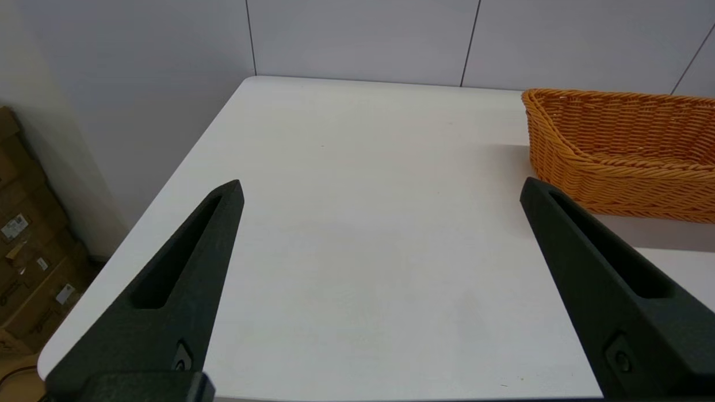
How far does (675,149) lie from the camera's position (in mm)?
551

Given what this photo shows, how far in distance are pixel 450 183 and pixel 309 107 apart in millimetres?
272

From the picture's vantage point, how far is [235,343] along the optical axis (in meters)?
0.300

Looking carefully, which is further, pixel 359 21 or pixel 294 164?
pixel 359 21

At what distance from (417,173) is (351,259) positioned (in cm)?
17.6

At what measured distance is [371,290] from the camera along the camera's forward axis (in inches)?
13.73

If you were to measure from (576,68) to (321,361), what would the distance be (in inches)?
27.70

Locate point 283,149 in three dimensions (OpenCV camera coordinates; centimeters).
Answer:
(-10.2, -7.1, 51.8)

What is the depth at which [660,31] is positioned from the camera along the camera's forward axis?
0.644 meters

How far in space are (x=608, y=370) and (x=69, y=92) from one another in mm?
937

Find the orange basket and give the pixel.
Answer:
[626, 152]

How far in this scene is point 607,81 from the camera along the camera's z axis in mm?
707

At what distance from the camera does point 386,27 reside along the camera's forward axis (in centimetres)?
65.0

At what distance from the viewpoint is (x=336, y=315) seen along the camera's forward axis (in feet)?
1.069

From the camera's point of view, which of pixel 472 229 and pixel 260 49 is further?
pixel 260 49

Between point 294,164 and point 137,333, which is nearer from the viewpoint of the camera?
point 137,333

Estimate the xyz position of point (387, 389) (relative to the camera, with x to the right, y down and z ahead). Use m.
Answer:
(0.023, 0.144, 0.280)

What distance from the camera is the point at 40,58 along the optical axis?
69.5 cm
